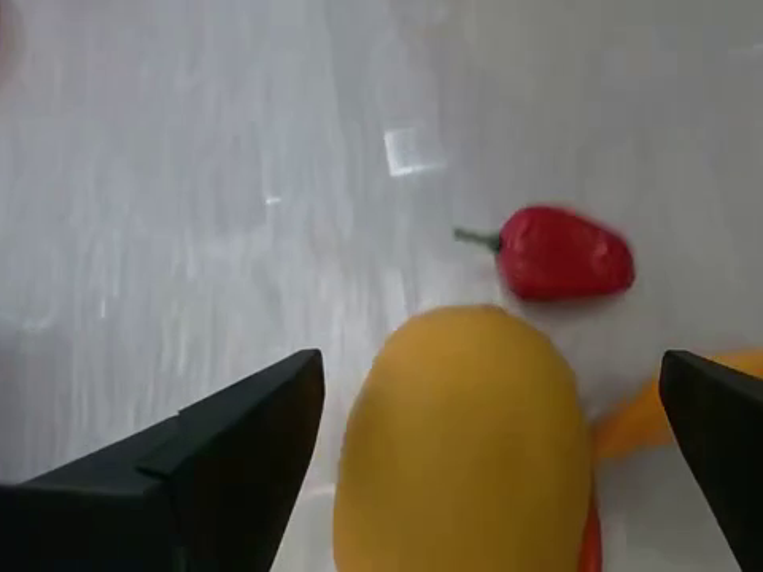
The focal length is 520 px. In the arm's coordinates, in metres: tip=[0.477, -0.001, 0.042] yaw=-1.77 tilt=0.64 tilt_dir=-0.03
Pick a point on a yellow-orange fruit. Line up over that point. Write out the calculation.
Yellow-orange fruit: at (466, 453)
Spot straight below the gripper: (500, 380)
Offset right in the picture ≈ -0.006 m
Offset up in the picture ≈ -0.015 m
Picture right, in the arm's axes = (cos(yaw), sin(yaw)) = (cos(-1.77), sin(-1.77)) = (-0.198, -0.980)
Picture up, in the arm's axes = (-sin(yaw), cos(yaw)) = (0.980, -0.198)
Move = offset right * picture right + offset up * picture up = -0.006 * (-0.198, -0.980) + (-0.015) * (0.980, -0.198) = (-0.014, 0.009) m
Target = tip + move = (0.477, -0.001) + (-0.014, 0.009) = (0.463, 0.008) m
Distance to move = sqrt((-0.014)^2 + 0.009^2) = 0.017 m
Lined up already (within 0.02 m)? 0.017 < 0.02, so yes
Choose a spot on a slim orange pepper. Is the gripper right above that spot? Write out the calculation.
Slim orange pepper: at (636, 425)
Spot straight below the gripper: (500, 380)
Offset right in the picture ≈ 0.033 m
Offset up in the picture ≈ -0.008 m
Picture right, in the arm's axes = (cos(yaw), sin(yaw)) = (cos(-1.77), sin(-1.77)) = (-0.198, -0.980)
Picture up, in the arm's axes = (-sin(yaw), cos(yaw)) = (0.980, -0.198)
Move = offset right * picture right + offset up * picture up = 0.033 * (-0.198, -0.980) + (-0.008) * (0.980, -0.198) = (-0.014, -0.031) m
Target = tip + move = (0.477, -0.001) + (-0.014, -0.031) = (0.463, -0.032) m
Distance to move = sqrt((-0.014)^2 + (-0.031)^2) = 0.034 m
Lined up (within 0.02 m)? 0.034 >= 0.02, so no
